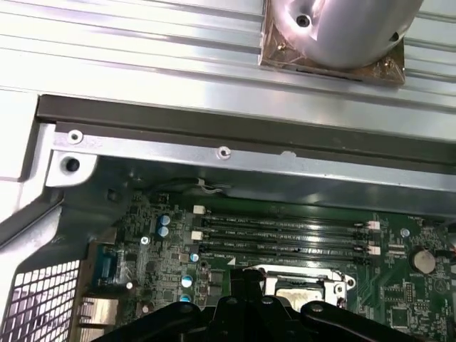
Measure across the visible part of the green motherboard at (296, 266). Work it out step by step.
Physical size ≈ 29.3 cm
Opposite edges: (115, 257), (450, 275)
Size in the image = √((450 - 115)² + (275 - 257)²) = 335 px
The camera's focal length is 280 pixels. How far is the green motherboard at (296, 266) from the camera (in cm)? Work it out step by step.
Depth = focal length × physical size / size in the image = 280 × 29.3 / 335 = 24.5 cm
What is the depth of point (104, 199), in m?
0.147
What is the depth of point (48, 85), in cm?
27.1
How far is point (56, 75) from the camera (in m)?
0.274
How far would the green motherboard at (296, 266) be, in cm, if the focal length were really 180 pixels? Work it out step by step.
Depth = focal length × physical size / size in the image = 180 × 29.3 / 335 = 15.7 cm
